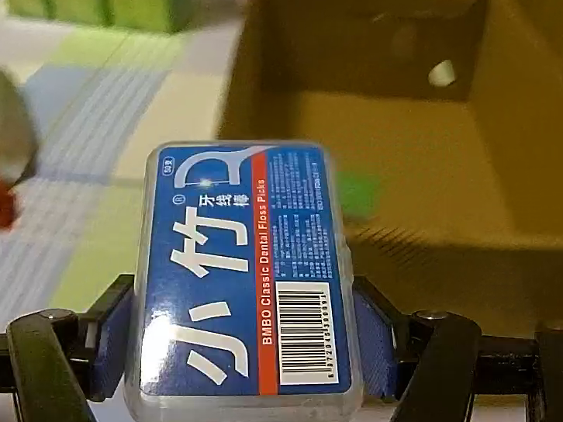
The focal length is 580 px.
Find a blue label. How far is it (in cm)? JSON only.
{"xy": [241, 286], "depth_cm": 12.6}
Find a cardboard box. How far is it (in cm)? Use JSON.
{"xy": [512, 216], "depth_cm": 40.9}
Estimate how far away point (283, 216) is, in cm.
13.9
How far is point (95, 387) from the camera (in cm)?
9.8
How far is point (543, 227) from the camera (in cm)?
35.2
